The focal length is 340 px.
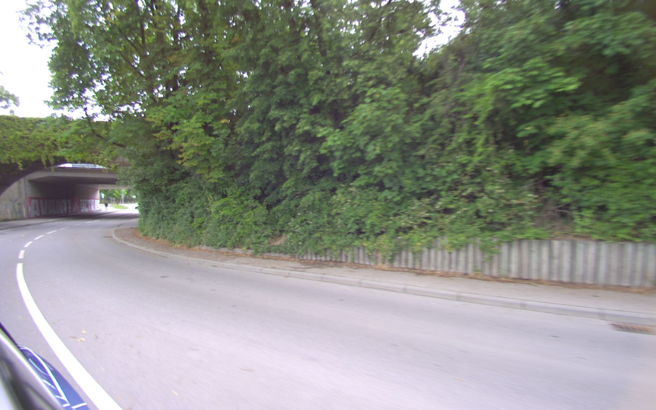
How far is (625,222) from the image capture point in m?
6.39

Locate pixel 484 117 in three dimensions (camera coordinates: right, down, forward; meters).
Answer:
(3.18, -1.72, 7.02)

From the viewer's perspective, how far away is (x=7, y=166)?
2621 cm

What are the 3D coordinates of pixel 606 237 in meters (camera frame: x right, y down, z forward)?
(5.07, 0.58, 6.35)

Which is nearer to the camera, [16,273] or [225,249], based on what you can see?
[16,273]

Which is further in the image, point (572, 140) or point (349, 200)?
point (349, 200)

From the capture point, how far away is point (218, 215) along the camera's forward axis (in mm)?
12162

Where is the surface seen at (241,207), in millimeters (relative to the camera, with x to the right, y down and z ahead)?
(-2961, 65, 11738)

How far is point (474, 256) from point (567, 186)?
92.6 inches

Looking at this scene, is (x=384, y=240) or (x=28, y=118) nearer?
(x=384, y=240)

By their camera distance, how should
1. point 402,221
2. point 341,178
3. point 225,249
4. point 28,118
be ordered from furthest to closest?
point 28,118 → point 225,249 → point 341,178 → point 402,221

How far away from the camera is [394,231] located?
8.43 m

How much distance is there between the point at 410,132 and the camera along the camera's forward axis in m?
8.58

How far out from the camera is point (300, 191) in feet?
34.1

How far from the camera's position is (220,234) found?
12074mm

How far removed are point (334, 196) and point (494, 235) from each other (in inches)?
163

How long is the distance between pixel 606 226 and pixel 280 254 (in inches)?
306

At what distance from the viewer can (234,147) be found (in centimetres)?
1144

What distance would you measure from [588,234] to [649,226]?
879 mm

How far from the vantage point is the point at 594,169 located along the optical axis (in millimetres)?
6422

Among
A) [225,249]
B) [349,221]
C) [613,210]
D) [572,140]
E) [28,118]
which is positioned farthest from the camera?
[28,118]

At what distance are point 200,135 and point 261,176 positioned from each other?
7.85ft

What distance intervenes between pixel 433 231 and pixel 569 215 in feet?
9.26
